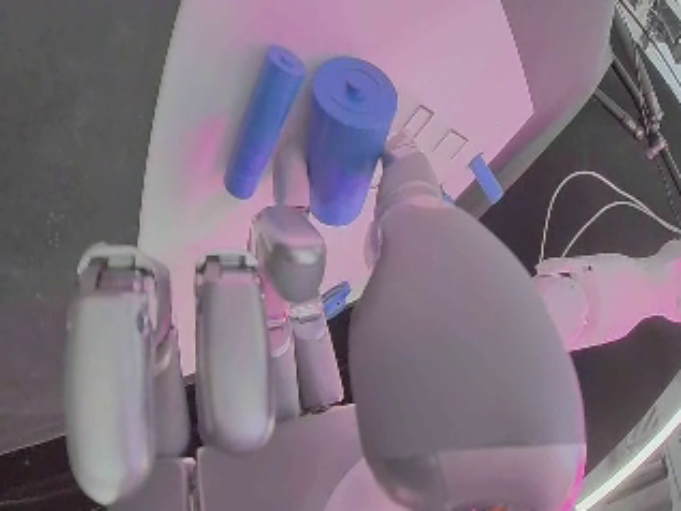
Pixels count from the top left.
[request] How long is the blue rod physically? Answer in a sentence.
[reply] I'd put the blue rod at 5.0 centimetres.
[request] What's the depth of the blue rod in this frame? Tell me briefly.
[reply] 9.4 centimetres from the camera.
